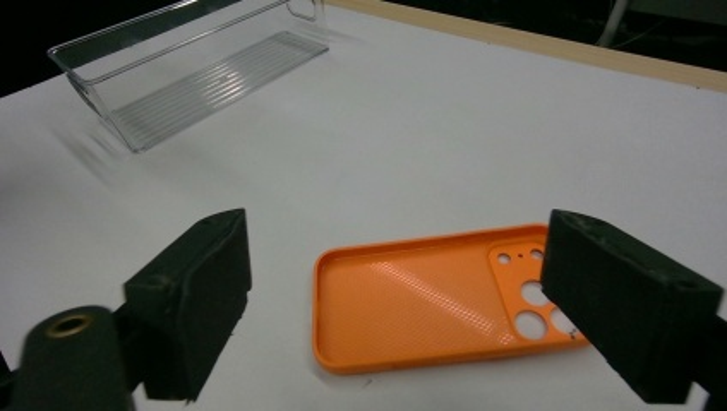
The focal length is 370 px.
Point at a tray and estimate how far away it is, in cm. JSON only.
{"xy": [165, 67], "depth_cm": 32.5}
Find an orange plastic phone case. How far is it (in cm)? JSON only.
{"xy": [434, 300], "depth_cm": 21.5}
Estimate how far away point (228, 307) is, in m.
0.082
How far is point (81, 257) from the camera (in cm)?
25.9
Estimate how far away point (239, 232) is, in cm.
8.8
